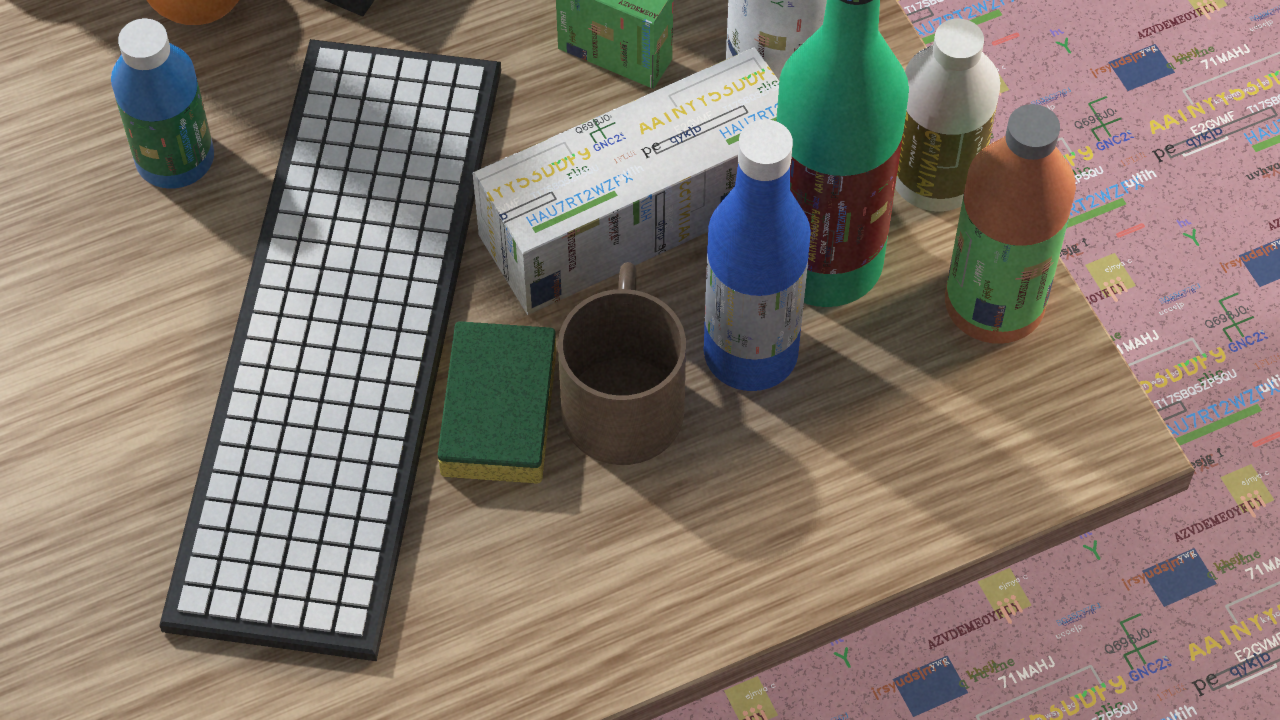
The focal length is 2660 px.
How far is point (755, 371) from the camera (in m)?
1.645
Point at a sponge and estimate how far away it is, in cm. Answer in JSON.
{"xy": [497, 402], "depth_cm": 163.2}
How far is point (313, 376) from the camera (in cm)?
165.3
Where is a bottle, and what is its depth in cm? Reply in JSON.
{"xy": [756, 266], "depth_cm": 154.3}
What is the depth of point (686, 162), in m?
1.663
